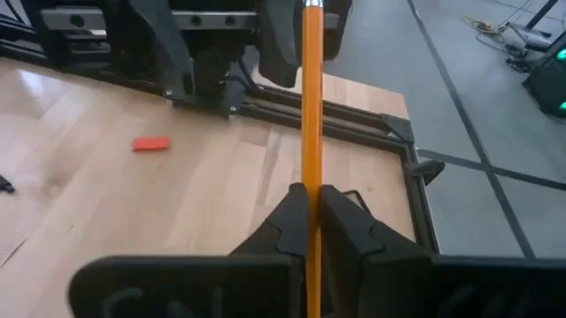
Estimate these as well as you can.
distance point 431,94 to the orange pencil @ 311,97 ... 103 in.
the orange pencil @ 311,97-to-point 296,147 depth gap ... 15 in.
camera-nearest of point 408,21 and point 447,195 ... Point 447,195.
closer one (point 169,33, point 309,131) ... Point 309,131.
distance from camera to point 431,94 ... 93 in.
